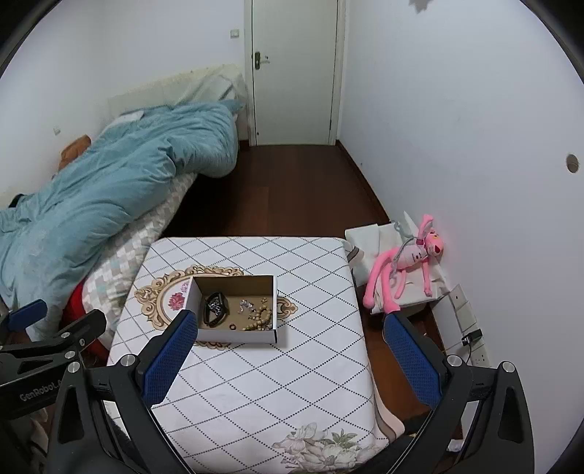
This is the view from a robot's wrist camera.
Q1. At what distance from the camera does the white diamond-pattern cloth near column 273, row 383 appear in cm? Just the number.
A1. 35.9

Q2. Find the distance between point column 467, row 273 and the camera. Use cm. Just the number.
A2. 61.7

Q3. From the camera, how far is the pink plush toy near column 405, row 266 in cm? Just the number.
A3. 83.6

Q4. How far away does the blue duvet near column 109, row 189 sit from the point where this was shot in cm? Just the number.
A4. 50.4

